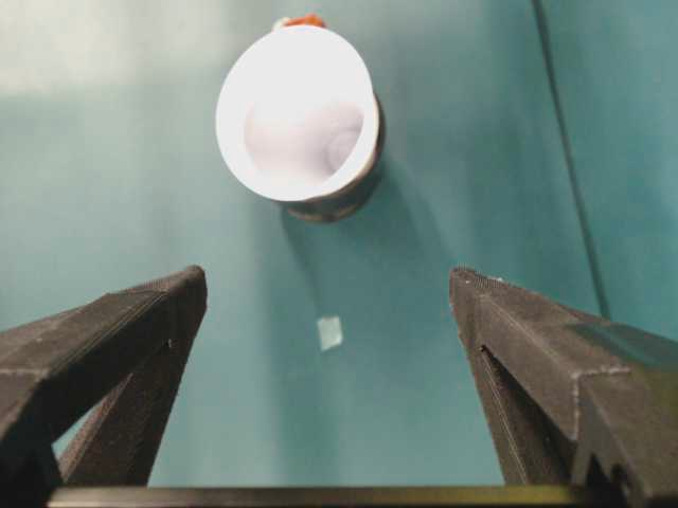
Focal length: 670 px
[INFO] further back: the surface at 525,472 or the surface at 76,238: the surface at 76,238
[INFO] the surface at 24,374 vs the surface at 636,133 farther: the surface at 636,133
[INFO] camera-to-surface at 156,395 distance: 11 centimeters
[INFO] the surface at 73,151 camera range: 40 centimeters
[INFO] range to the surface at 185,74: 41 centimeters
[INFO] Euclidean the surface at 185,74–the surface at 24,374: 37 centimeters
